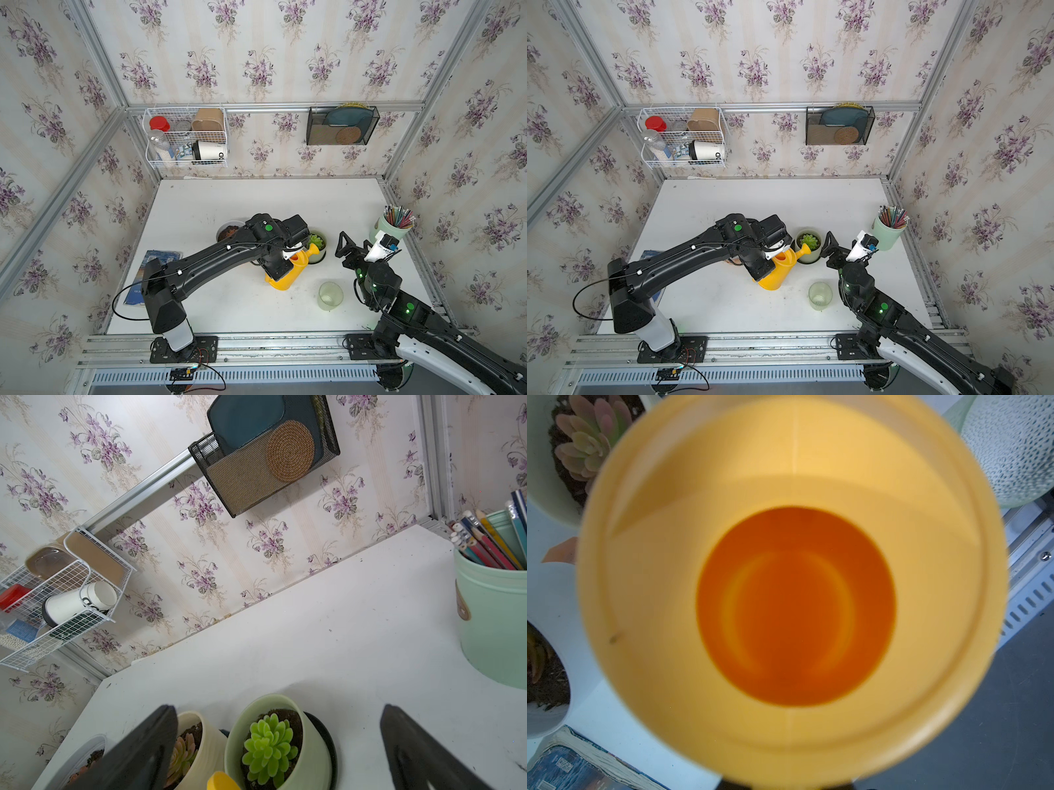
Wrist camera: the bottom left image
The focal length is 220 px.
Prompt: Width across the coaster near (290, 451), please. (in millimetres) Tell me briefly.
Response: The real width of the coaster near (290, 451) is roughly 94 millimetres.

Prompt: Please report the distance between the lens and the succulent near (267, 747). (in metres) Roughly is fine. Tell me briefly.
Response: From the lens, the succulent near (267, 747) is about 0.24 metres away.

